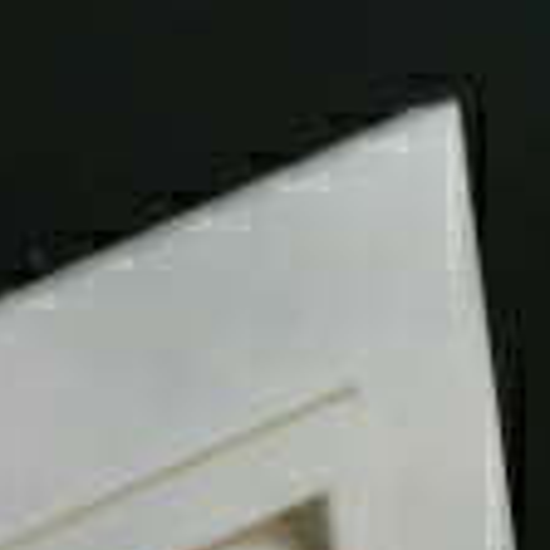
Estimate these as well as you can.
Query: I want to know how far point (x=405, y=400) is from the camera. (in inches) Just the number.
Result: 5
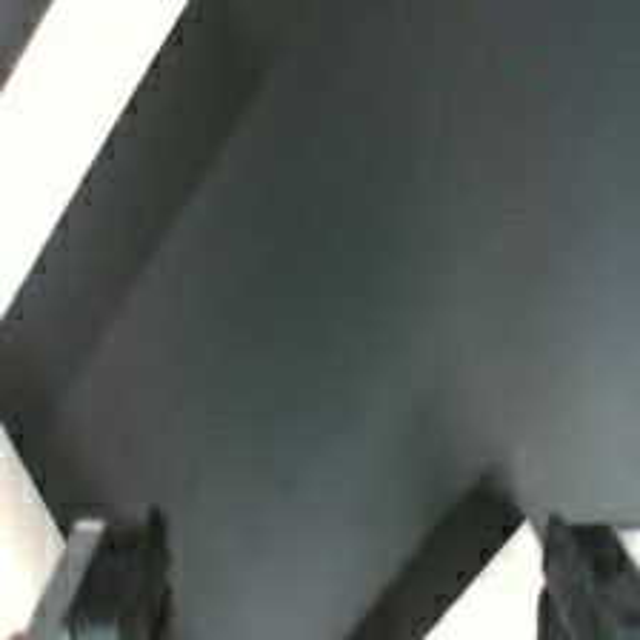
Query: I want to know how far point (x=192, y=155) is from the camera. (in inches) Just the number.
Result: 8
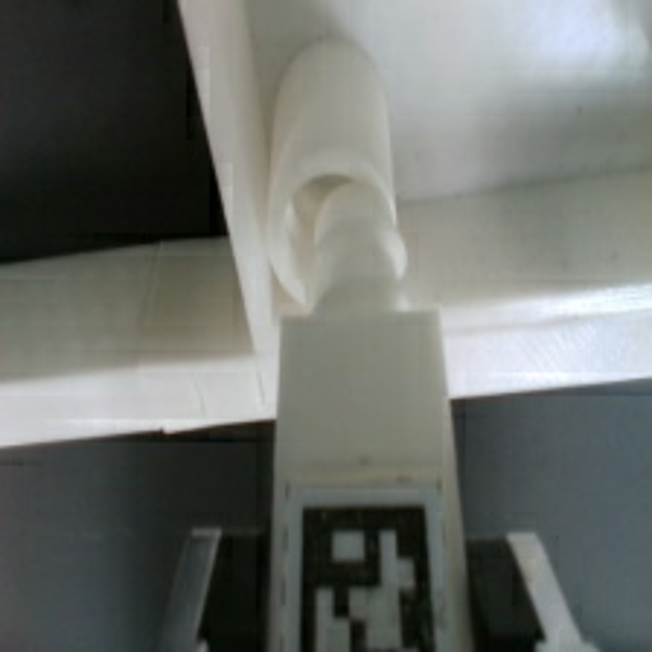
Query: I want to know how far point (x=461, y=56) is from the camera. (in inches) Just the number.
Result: 5
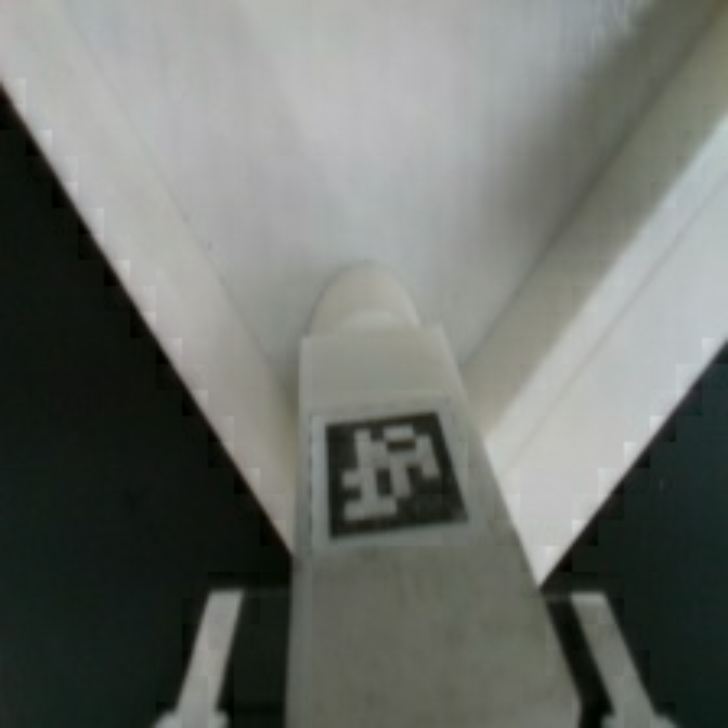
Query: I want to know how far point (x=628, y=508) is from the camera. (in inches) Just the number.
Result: 6
